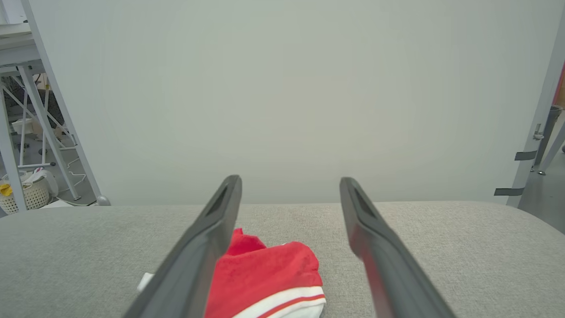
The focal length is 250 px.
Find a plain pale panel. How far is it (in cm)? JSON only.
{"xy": [287, 81], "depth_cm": 52.5}
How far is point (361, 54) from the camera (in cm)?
48.5
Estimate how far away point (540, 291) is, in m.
0.243
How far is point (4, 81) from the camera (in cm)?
158.5
